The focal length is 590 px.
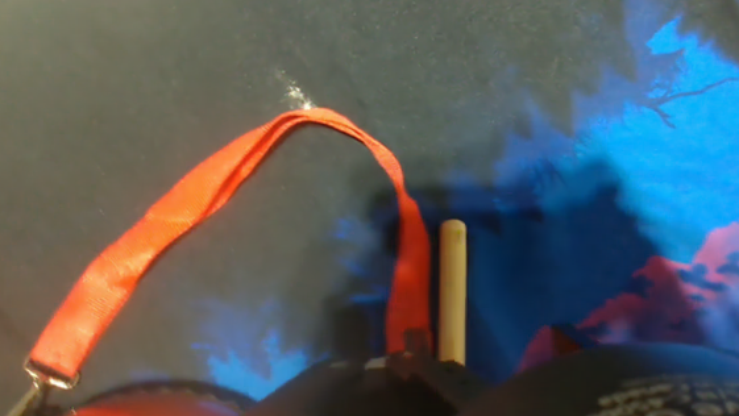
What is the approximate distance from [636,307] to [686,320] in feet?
0.107

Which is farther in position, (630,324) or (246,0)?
(630,324)

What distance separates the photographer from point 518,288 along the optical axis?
34.5 cm

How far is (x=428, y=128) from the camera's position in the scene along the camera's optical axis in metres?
0.331

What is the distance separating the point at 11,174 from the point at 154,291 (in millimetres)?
96

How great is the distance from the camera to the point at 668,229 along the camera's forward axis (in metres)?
0.345

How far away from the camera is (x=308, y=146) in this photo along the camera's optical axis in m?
0.329

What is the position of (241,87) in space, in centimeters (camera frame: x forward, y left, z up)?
(32.3, 6.9, 6.5)

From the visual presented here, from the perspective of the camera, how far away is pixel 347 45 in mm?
323

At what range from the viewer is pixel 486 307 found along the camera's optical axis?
345mm

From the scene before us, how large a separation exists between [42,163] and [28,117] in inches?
0.98

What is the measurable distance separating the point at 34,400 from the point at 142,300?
79mm

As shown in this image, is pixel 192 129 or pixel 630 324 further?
pixel 630 324

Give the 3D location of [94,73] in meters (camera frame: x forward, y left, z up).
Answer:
(0.319, 0.145, 0.071)

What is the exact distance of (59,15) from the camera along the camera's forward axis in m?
0.314

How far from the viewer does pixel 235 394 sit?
343 millimetres

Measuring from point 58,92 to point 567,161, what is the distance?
0.914ft

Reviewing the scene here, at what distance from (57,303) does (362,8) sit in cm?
23.0

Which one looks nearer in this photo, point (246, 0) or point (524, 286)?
point (246, 0)

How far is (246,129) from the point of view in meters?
0.326

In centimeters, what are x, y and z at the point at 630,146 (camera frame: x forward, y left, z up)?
(33.8, -15.0, 3.5)
